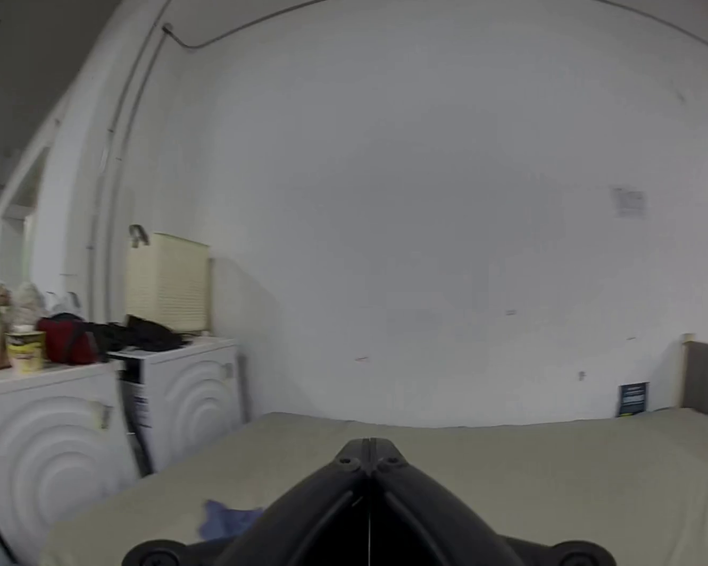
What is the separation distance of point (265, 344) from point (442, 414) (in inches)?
36.02

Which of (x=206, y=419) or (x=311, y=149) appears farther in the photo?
(x=311, y=149)

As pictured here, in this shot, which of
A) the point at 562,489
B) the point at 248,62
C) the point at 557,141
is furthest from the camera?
the point at 248,62

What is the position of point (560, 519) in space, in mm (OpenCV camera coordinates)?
(464, 524, 425)

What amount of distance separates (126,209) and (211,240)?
705 millimetres

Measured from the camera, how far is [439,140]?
1289 millimetres

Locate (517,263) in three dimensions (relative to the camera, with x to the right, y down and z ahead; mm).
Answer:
(688, -92, 1154)

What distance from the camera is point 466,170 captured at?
1244 mm

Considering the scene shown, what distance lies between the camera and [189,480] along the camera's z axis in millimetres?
657

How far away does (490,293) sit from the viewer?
117.8cm

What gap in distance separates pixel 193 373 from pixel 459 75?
1.87 m

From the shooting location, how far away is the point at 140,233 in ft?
3.93

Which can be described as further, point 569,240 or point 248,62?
point 248,62

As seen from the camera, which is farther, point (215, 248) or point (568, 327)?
point (215, 248)

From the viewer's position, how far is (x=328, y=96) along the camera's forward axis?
4.825ft

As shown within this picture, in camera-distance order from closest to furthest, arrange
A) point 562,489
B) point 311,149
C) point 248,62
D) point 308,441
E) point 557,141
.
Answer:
point 562,489 < point 308,441 < point 557,141 < point 311,149 < point 248,62

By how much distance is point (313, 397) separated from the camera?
136.1 cm

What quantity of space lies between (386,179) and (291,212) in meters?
0.49

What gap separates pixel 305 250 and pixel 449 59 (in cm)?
129.5

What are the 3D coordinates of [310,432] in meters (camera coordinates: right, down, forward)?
(-0.177, 0.582, 1.081)

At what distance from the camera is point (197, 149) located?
5.633 ft

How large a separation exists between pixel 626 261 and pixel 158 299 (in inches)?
82.87

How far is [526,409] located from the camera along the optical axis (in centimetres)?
108.1
